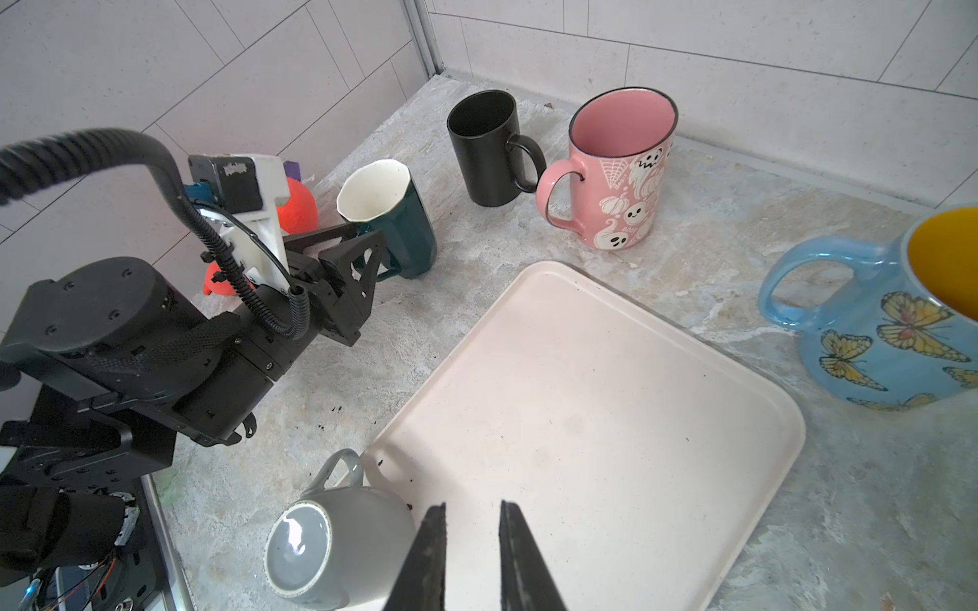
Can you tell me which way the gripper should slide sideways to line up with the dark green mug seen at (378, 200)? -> Left
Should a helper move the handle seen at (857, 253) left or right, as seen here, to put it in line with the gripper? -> Left
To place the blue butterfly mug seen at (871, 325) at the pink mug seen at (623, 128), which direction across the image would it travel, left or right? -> Left
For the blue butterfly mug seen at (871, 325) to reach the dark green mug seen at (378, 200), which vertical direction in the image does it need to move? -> Up
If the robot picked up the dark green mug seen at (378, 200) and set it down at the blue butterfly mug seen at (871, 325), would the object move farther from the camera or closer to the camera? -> Closer
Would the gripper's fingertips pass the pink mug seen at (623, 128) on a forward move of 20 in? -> Yes
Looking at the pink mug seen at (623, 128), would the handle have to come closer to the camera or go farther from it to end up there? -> Farther
